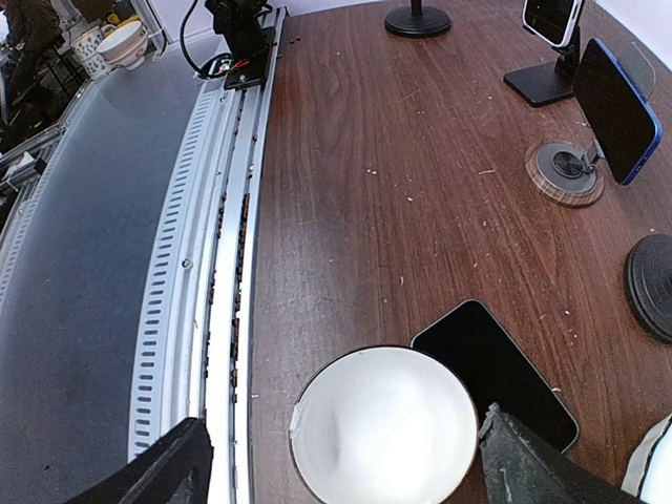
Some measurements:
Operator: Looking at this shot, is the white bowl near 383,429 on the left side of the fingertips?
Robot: No.
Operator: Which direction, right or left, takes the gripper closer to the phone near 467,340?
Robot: right
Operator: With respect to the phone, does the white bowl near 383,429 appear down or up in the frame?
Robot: down
